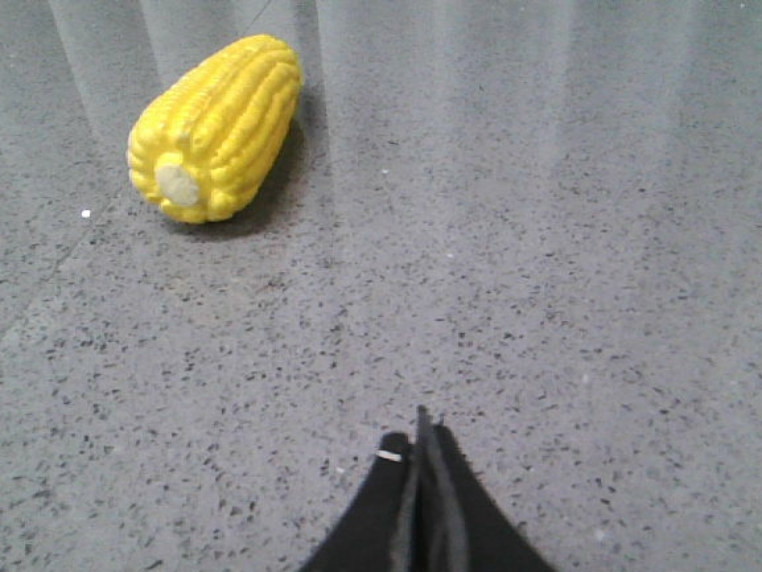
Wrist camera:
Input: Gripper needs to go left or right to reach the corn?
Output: left
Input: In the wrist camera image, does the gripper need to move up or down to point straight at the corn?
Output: up
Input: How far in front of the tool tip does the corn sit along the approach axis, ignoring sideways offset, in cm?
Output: 16.4
